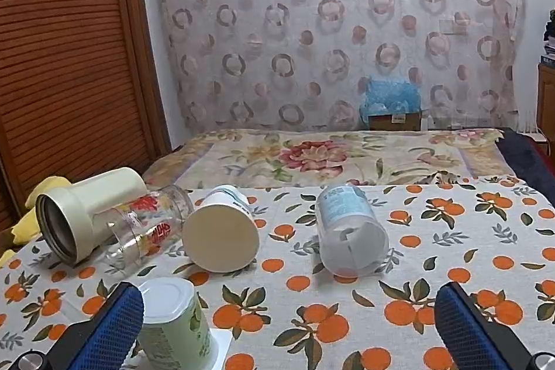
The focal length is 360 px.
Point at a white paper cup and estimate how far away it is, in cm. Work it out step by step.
Position in the image: (220, 231)
Edges: (196, 209), (253, 258)
Apparent size = √((253 − 196)² + (258 − 209)²) = 75 px
Physical size ≈ 7.0 cm
Distance = focal length × physical size / apparent size = 360 × 7.0 / 75 = 33.6 cm
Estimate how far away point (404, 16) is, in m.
1.883
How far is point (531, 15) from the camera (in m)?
1.647
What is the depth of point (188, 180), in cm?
116.5
